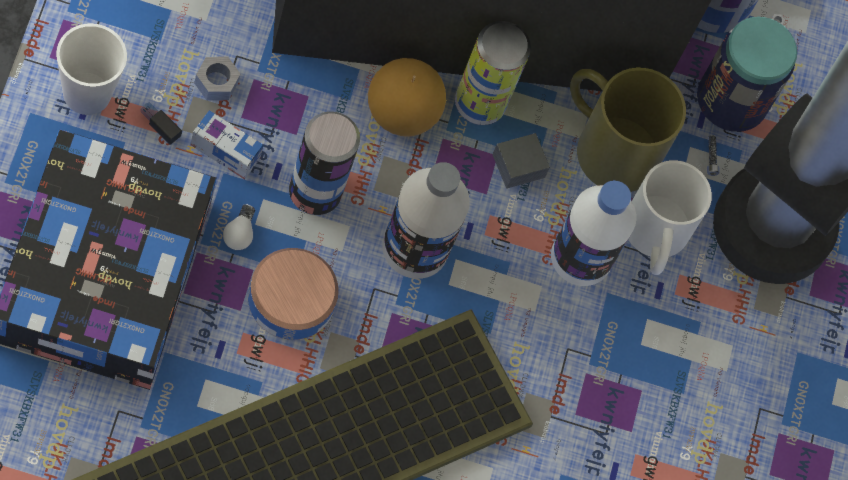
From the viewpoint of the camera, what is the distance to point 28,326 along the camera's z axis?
2.63 m

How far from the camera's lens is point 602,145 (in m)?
2.79

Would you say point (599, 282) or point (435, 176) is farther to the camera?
point (599, 282)

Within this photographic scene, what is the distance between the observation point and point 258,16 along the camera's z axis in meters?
2.87

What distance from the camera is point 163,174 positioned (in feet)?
8.90

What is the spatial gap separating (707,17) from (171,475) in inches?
29.34

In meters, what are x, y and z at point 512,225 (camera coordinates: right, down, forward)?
(0.088, -0.014, 2.821)

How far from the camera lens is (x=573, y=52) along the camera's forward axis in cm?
282.2

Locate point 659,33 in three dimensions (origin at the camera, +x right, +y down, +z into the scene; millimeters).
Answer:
(231, -203, 2777)

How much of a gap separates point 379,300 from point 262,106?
23.4 cm

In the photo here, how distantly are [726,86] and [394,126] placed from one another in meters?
0.34

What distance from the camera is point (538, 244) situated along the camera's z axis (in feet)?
9.24

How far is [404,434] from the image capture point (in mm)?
2700

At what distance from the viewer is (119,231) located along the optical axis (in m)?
2.68

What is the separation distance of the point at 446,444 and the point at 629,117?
412 millimetres
